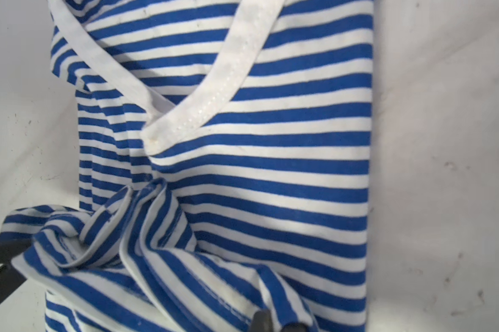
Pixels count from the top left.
**Question:** Left or right of the claw is the striped cloth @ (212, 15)?
**Answer:** Left.

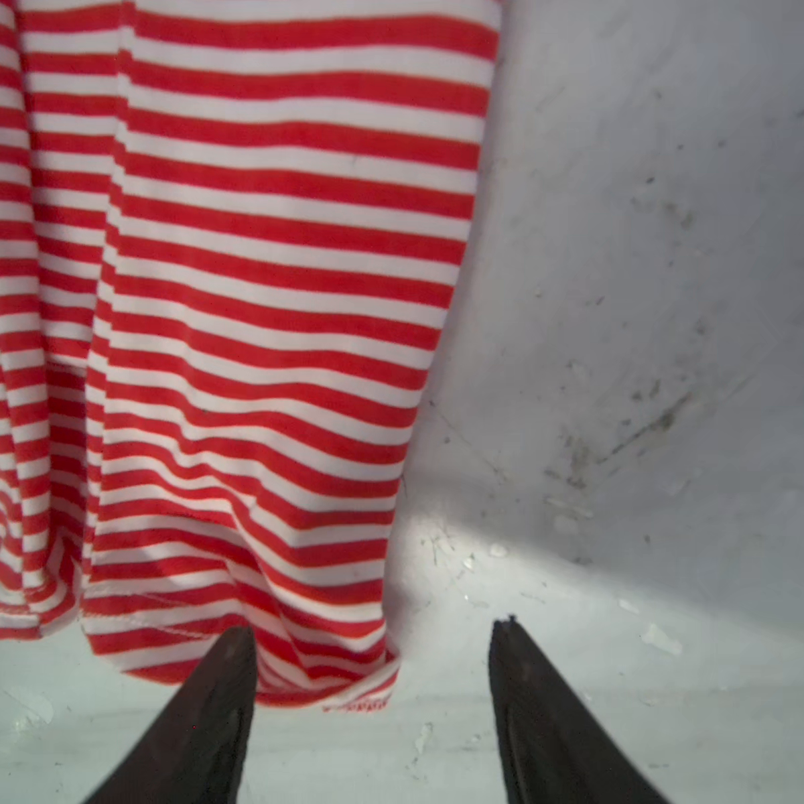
**Question:** Left or right of the claw is the striped cloth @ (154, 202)?
**Answer:** Left.

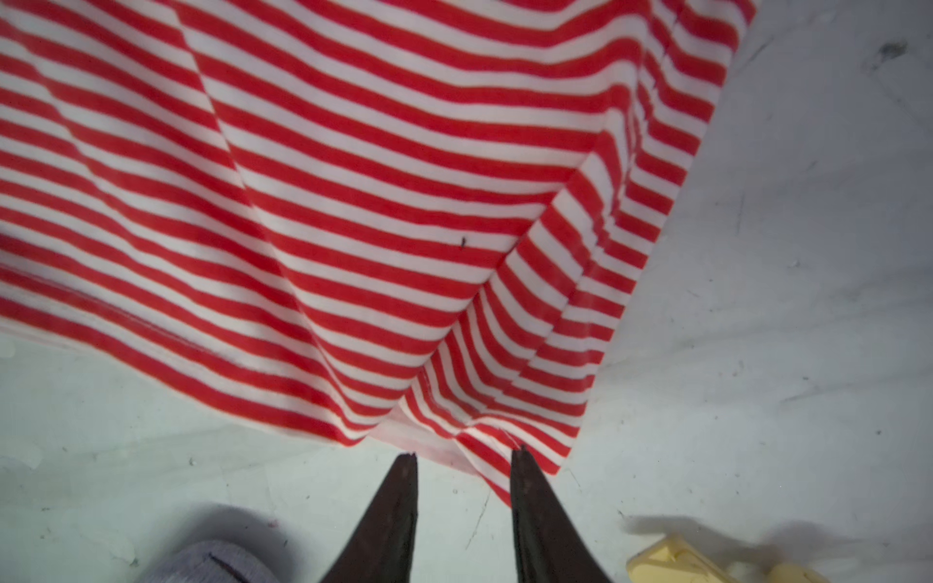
**Question:** Left or right of the claw is the striped cloth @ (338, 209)?
**Answer:** Left.

